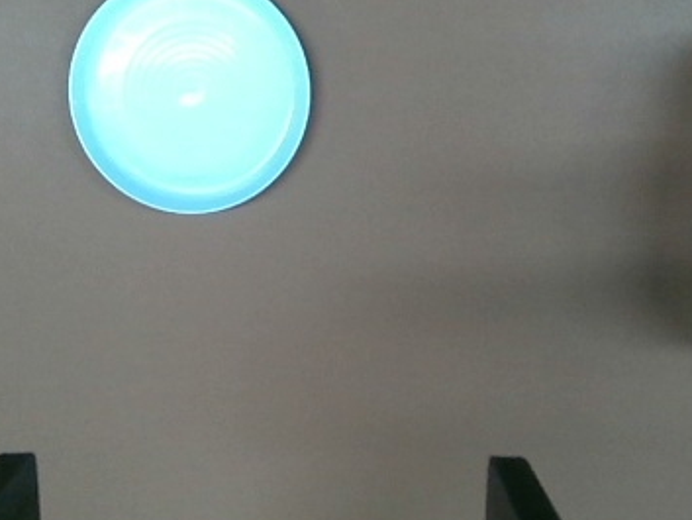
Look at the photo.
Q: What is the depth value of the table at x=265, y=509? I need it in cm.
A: It's roughly 66.2 cm from the lens.
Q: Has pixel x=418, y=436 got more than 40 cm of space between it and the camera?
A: yep
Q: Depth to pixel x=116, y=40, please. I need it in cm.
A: Pixel x=116, y=40 sits about 57.0 cm away.
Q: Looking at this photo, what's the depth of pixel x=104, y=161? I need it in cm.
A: Close to 58.2 cm.
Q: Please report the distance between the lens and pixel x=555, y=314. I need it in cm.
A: I'd estimate 63.4 cm.
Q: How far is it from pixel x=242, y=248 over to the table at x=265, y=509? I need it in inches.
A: Looks like 9.0 in.
